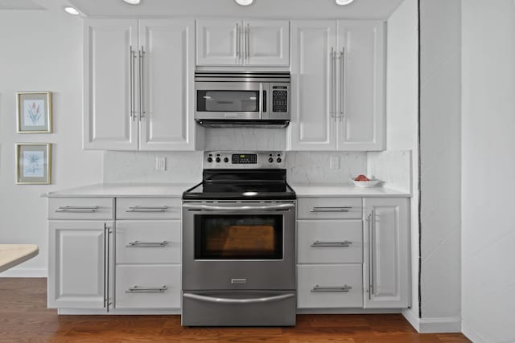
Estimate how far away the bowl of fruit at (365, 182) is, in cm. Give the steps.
Edge pixels: (353, 178), (377, 185)
True size ≈ 20.3 cm
Apparent size = √((377 - 353)² + (185 - 178)²) = 25 px
Focal length ≈ 350 px
Depth = focal length · true size / apparent size = 350 · 20.3 / 25 = 284.2 cm
